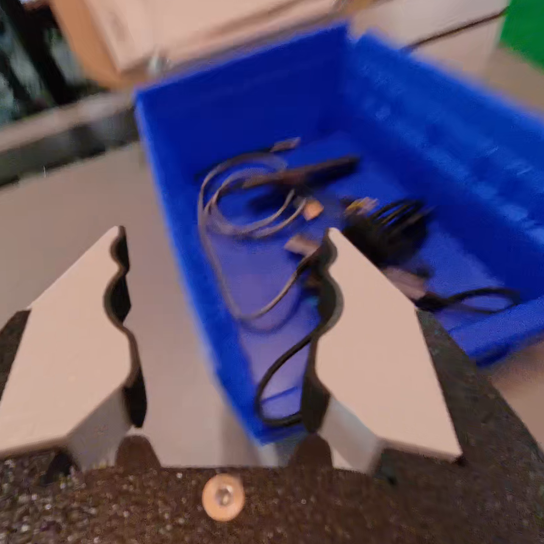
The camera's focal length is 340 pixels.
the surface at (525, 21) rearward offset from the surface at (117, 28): 12 cm
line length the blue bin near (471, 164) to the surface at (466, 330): 12 cm
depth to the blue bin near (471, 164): 25 cm
